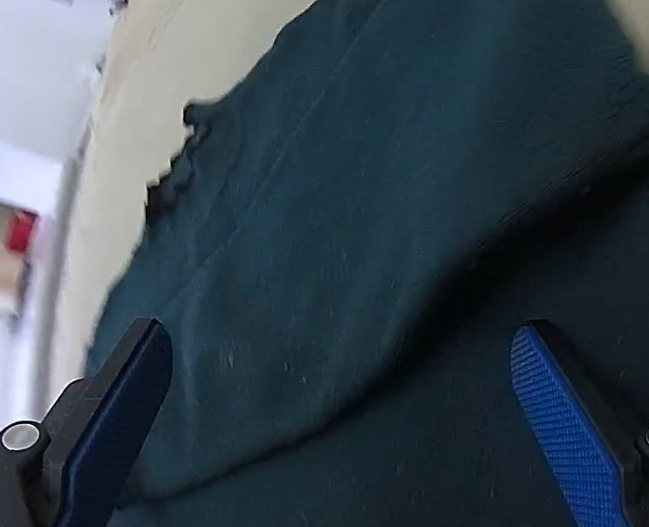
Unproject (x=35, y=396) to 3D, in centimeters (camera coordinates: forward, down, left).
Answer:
(120.6, 35.3, 72.4)

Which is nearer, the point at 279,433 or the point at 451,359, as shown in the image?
the point at 451,359

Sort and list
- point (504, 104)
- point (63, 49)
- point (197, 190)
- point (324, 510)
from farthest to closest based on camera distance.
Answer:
point (63, 49) → point (197, 190) → point (324, 510) → point (504, 104)

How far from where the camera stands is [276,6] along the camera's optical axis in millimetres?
282

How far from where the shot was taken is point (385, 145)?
0.162m

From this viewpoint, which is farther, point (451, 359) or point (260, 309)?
point (260, 309)

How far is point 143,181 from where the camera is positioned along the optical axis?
0.426 meters

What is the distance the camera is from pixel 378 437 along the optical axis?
0.143 meters

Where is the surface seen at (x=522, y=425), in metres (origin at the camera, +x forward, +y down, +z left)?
(0.109, 0.036, -0.042)

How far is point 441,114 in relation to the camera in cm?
14.1

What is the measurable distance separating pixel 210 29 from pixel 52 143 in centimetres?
166.0

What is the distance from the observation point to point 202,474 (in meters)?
0.210

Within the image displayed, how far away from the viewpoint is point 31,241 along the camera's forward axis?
206.2 cm

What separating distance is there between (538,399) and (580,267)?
1.18 inches

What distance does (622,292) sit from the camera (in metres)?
0.096

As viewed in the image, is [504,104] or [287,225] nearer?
[504,104]

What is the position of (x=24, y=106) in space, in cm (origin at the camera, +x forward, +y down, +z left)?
(174.7, -54.7, 112.8)

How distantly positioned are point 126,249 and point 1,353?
2065 mm

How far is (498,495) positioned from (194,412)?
0.150m

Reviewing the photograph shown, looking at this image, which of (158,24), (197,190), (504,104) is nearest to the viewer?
(504,104)

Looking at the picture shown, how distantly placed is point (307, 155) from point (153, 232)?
0.187 meters

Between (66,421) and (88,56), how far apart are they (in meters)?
2.041

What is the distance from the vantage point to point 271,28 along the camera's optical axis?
27.6 cm
